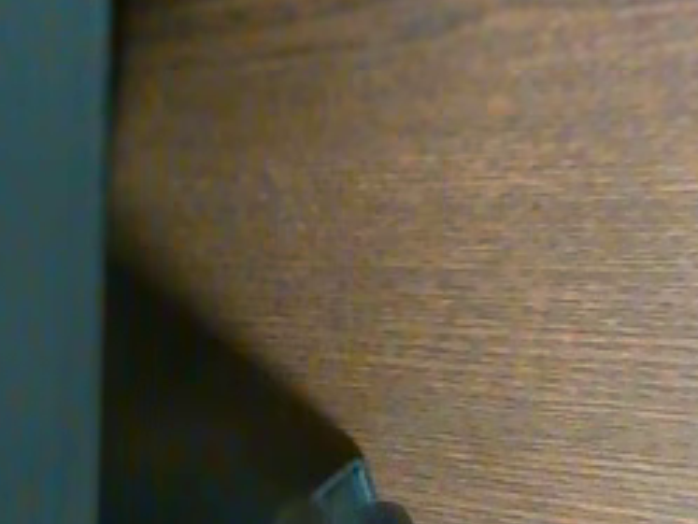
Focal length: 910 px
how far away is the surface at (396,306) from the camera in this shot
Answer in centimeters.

19.3cm.

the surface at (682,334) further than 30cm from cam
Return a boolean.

False

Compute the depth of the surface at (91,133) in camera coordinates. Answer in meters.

0.160m.

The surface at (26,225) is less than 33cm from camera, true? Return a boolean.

True

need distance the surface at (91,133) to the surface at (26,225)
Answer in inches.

0.8in.

